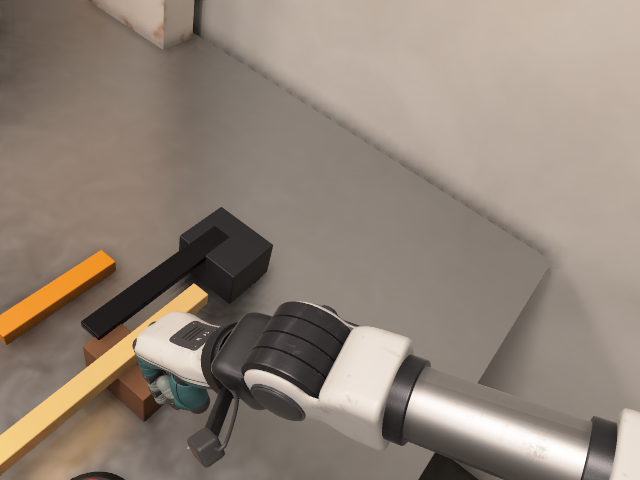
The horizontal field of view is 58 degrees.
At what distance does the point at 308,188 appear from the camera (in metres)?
1.200

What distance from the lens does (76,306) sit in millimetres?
909

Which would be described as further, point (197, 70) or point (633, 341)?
point (197, 70)

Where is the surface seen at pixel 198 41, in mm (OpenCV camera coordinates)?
(-309, -504, 1470)

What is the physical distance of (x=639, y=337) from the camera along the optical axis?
1222 millimetres

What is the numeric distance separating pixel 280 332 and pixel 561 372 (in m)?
1.182

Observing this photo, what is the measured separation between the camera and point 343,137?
4.391 feet

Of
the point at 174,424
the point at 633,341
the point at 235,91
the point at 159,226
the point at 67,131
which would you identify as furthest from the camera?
the point at 235,91

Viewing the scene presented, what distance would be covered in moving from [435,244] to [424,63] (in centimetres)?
37.1

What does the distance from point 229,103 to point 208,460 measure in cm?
103.6

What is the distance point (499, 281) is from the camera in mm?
1143

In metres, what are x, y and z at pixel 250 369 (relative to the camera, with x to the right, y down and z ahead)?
(-0.051, 0.094, 0.422)

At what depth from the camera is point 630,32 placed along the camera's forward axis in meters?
0.936

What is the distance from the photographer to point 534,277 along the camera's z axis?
1.171 meters

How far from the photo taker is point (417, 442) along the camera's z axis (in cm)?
38.6

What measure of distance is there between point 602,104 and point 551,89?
91 mm

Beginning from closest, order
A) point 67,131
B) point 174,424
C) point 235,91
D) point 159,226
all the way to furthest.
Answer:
point 174,424
point 159,226
point 67,131
point 235,91

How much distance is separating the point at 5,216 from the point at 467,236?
2.869 feet

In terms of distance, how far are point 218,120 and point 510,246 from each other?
687mm

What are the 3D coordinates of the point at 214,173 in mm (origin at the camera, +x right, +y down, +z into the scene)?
(-213, -134, 1170)

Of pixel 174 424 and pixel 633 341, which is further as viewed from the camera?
pixel 633 341

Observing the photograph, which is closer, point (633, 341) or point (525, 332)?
point (633, 341)

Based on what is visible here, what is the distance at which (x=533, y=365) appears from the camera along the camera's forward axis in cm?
144.3
